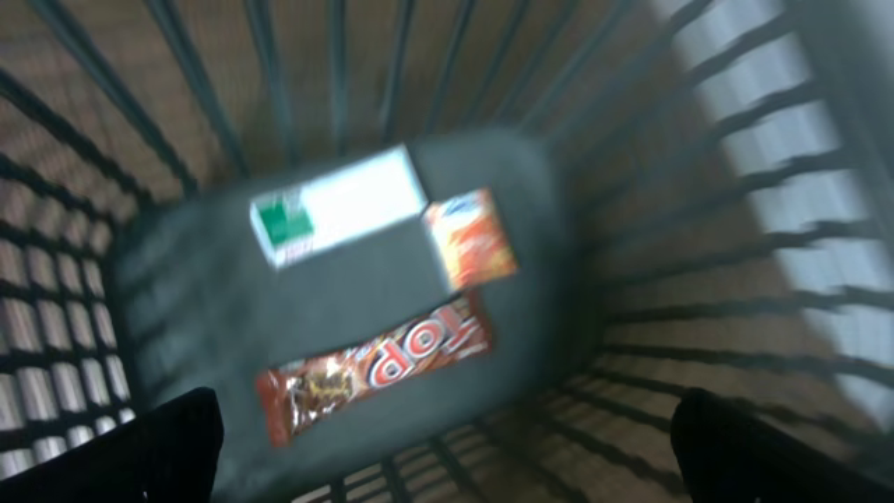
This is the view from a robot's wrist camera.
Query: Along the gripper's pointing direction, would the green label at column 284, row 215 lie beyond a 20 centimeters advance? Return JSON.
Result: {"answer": true}
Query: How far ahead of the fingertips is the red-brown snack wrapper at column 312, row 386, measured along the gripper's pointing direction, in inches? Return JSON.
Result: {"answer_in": 7}
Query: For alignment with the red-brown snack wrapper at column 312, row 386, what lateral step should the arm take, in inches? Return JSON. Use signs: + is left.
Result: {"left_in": 4}
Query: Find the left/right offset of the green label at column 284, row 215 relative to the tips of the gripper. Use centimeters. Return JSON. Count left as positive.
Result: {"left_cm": 13}
